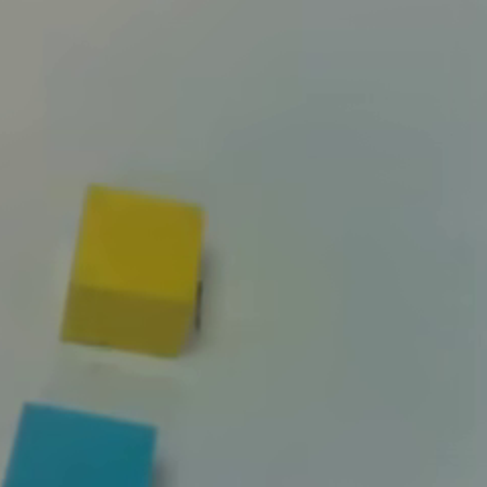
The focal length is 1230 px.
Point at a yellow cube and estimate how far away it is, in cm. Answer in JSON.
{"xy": [132, 287], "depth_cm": 38.6}
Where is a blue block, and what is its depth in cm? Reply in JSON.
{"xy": [78, 479], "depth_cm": 35.3}
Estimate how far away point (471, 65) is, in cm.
53.6
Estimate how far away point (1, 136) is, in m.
0.448
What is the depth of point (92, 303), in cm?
39.1
